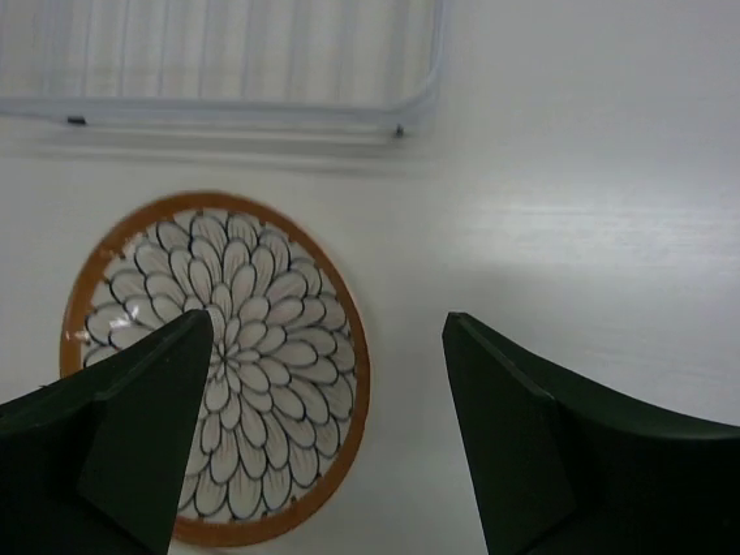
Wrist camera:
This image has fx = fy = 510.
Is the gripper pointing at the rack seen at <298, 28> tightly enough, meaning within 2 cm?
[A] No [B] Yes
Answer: A
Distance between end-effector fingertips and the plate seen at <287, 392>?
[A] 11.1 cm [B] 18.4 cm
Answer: B
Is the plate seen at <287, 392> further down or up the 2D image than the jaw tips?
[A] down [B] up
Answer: A
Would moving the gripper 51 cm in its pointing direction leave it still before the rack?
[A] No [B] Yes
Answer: A
